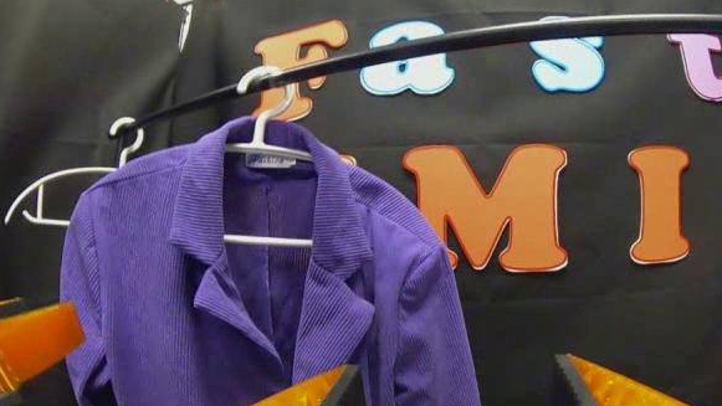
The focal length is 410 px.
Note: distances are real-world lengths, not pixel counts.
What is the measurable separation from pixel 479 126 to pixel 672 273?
2.126 feet

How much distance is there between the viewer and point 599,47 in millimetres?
839

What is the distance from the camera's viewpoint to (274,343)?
41.6cm

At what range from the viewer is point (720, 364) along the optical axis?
2.152 feet

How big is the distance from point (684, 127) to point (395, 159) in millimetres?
764

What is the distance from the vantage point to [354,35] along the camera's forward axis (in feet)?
3.394

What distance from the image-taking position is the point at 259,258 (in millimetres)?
431

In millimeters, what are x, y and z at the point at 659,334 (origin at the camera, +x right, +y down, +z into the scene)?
(708, 384, 729)

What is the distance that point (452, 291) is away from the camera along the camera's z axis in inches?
16.94

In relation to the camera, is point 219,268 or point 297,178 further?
point 297,178

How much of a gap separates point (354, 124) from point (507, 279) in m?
0.574

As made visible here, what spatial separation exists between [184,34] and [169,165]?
3.694 ft

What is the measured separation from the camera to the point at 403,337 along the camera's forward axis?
39.8 cm

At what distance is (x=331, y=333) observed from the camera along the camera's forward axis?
373 millimetres

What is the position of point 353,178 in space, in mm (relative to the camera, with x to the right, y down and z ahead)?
(-8, -30, 430)

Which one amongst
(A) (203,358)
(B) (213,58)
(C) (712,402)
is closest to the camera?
(A) (203,358)

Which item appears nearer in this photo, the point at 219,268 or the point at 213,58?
the point at 219,268

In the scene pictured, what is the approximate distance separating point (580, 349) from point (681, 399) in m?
0.385

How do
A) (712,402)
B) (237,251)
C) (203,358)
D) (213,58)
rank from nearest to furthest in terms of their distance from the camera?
(203,358), (237,251), (712,402), (213,58)

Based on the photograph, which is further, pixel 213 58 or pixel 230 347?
pixel 213 58

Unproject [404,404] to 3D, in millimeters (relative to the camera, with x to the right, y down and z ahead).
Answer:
(38, 262, 406)

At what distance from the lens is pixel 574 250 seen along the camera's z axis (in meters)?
0.820

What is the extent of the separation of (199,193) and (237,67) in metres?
0.912
